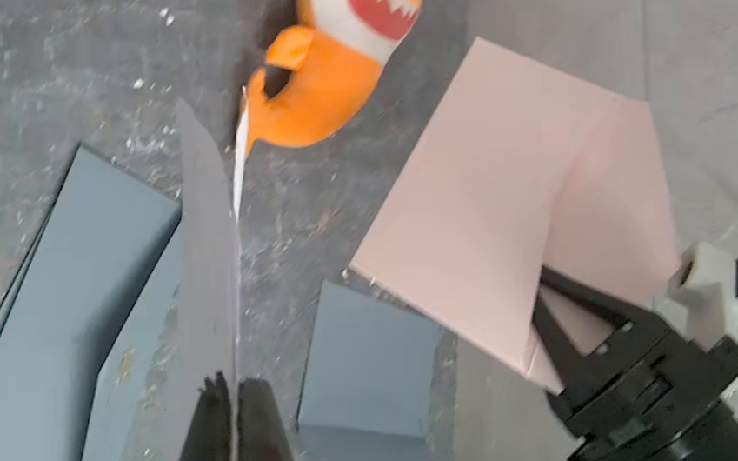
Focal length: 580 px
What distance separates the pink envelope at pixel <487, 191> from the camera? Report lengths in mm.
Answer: Looks like 398 millimeters.
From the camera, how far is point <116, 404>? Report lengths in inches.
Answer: 14.8 inches or so.
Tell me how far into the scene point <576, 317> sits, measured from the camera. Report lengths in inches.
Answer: Estimated at 15.6 inches.
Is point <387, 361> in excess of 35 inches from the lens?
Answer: no
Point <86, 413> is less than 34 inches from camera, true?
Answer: yes
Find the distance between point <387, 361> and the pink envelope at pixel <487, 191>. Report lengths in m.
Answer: Close to 0.293 meters.
